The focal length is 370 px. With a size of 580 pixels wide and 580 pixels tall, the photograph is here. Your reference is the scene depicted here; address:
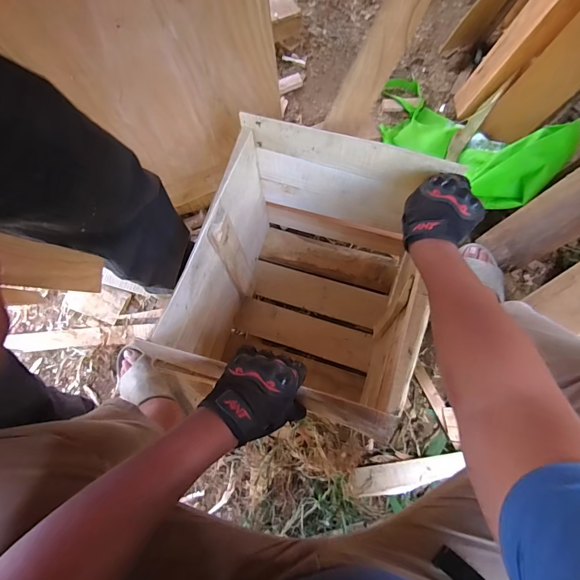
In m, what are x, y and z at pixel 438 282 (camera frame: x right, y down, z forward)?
(0.180, -0.009, 0.446)

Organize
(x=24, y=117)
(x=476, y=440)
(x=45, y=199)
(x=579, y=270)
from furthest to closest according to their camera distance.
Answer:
(x=579, y=270) → (x=45, y=199) → (x=24, y=117) → (x=476, y=440)

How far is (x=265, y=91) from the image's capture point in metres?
0.770

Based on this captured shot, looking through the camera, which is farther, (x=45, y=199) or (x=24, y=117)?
(x=45, y=199)

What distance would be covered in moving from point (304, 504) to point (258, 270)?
531 mm

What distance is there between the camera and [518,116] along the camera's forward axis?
92.5 centimetres

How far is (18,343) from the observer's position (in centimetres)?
98.3

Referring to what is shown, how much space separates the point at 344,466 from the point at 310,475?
82 millimetres

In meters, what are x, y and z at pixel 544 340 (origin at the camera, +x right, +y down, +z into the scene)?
(0.412, 0.081, 0.595)

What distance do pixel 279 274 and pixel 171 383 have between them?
14.21 inches

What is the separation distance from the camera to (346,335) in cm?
88.5

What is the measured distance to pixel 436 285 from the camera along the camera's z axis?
447mm

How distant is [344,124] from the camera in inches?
25.47

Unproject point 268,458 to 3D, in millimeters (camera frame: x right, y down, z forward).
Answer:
(-45, 346, 752)

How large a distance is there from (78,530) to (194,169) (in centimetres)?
76.4

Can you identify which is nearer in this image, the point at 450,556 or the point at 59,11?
the point at 450,556

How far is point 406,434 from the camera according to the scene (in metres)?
0.810

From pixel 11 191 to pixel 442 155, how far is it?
944 millimetres

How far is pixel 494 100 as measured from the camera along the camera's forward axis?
957 millimetres

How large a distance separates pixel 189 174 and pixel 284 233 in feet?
0.914

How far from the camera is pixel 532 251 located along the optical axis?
0.841m

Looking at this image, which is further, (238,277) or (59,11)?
(238,277)

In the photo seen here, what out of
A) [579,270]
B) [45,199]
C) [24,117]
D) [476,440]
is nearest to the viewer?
[476,440]
